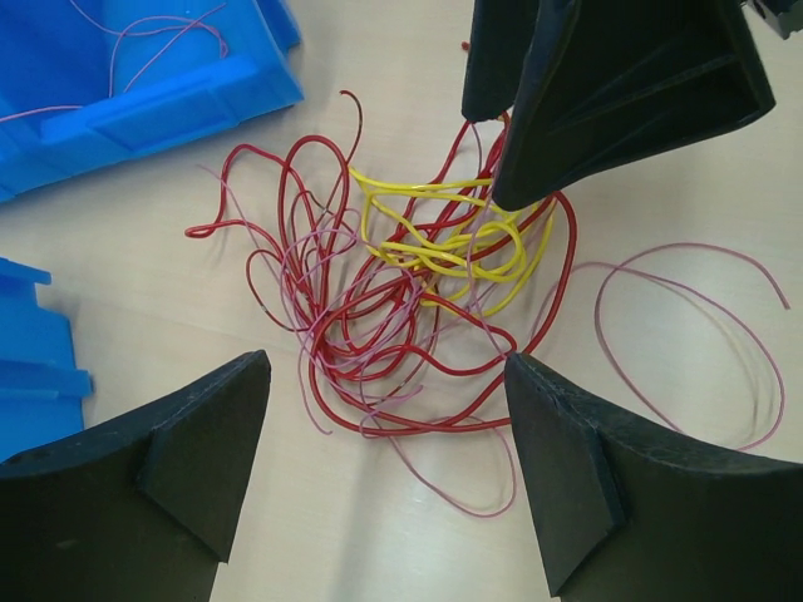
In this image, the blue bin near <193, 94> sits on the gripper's left.
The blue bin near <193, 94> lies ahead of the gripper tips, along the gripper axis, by 17 cm.
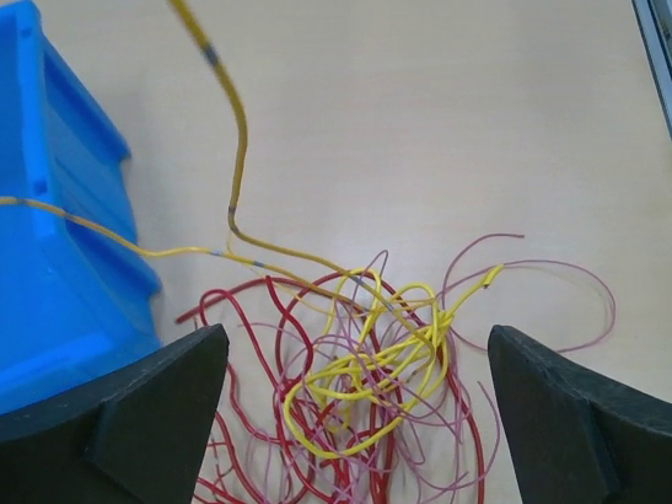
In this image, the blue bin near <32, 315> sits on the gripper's left.
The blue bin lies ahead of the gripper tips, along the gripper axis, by 11 cm.
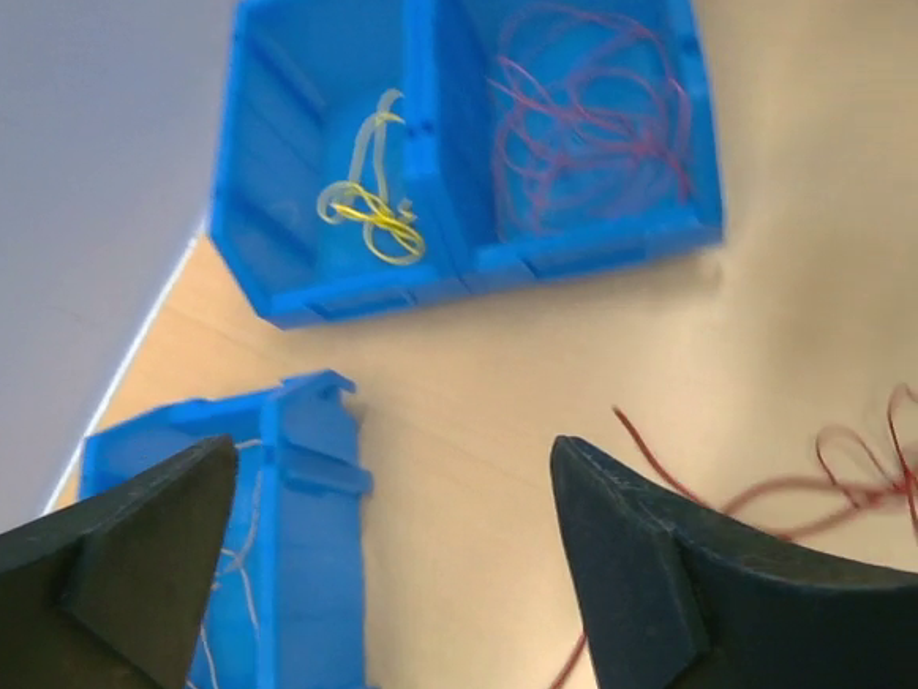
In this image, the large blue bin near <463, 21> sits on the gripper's right.
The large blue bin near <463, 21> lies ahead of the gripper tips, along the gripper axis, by 39 cm.
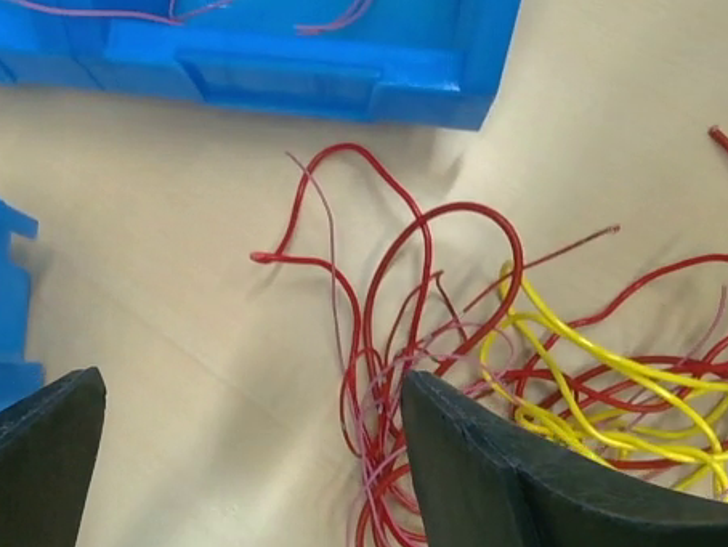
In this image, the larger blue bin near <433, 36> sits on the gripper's right.
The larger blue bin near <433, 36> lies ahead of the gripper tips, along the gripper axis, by 18 cm.
